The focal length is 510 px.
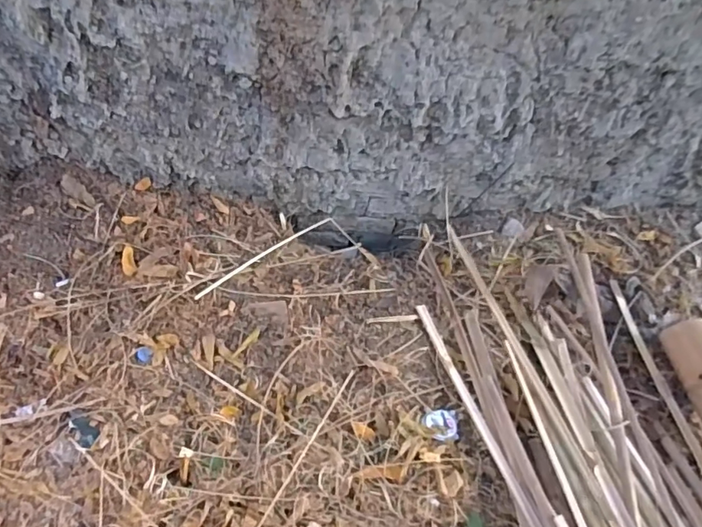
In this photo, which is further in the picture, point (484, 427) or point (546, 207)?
point (546, 207)

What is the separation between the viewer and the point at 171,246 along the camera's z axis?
90.0 cm

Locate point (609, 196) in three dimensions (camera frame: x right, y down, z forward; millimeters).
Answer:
(503, -131, 1046)

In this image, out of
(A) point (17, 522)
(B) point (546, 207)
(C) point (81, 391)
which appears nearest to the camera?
(A) point (17, 522)

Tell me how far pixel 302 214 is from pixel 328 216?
53 millimetres

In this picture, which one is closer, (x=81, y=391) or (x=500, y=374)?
(x=81, y=391)

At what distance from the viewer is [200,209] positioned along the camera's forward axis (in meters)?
0.95

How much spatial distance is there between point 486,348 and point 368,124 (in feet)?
1.41

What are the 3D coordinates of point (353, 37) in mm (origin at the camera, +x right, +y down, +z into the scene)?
(2, -329, 750)

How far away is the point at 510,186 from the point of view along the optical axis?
100.8 centimetres

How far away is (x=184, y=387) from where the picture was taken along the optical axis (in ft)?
2.60

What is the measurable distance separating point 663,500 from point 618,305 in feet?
1.06

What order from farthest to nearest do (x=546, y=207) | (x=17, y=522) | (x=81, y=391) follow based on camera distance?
(x=546, y=207) → (x=81, y=391) → (x=17, y=522)

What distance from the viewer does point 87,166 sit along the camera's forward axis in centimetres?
90.8

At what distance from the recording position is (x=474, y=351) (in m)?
0.89

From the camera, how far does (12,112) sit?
807mm

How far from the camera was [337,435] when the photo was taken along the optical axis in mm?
784

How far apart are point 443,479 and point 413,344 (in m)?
0.21

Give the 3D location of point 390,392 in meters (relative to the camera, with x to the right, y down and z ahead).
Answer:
(0.061, 0.207, 0.829)

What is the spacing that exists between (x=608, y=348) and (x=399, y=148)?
0.48 meters

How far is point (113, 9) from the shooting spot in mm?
703

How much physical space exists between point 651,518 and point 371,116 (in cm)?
71.5
